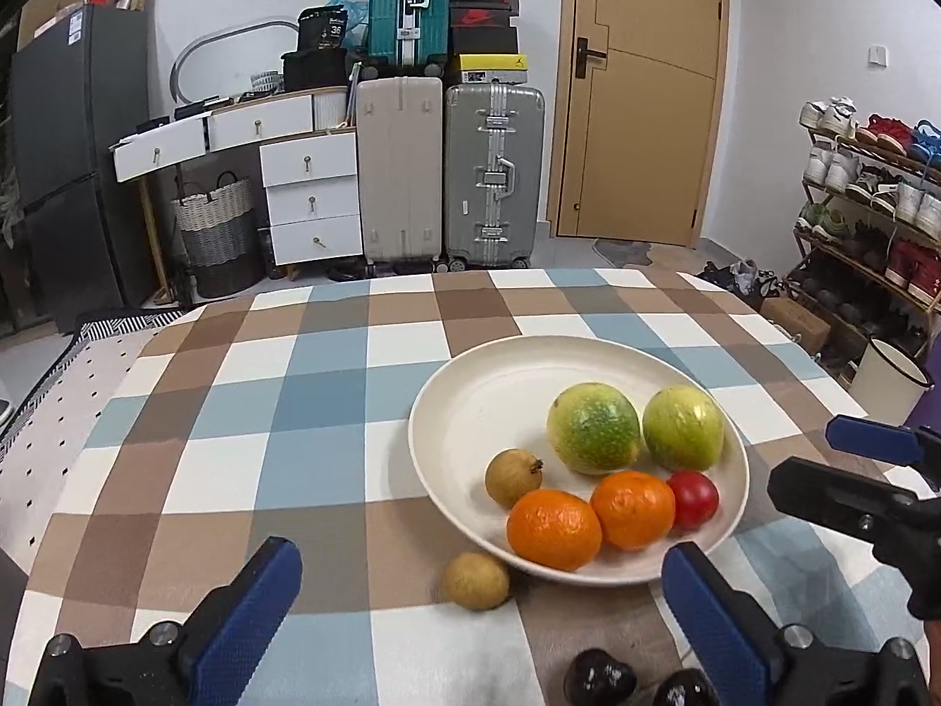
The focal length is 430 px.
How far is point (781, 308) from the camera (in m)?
1.37
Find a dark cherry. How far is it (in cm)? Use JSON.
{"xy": [599, 682], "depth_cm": 14.9}
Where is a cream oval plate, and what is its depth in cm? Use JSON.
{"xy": [486, 402], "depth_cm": 31.9}
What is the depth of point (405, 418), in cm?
31.5
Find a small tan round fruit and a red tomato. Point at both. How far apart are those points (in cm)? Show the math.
Small tan round fruit: pixel (513, 472), depth ≈ 23.5 cm
Red tomato: pixel (697, 497), depth ≈ 21.7 cm
Gap across the image ≈ 10.4 cm
Depth gap = 23.5 − 21.7 = 1.8 cm
Distance = √(gap across the image² + depth gap²) = √(10.4² + 1.8²) = 10.6 cm
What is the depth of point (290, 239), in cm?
160.1
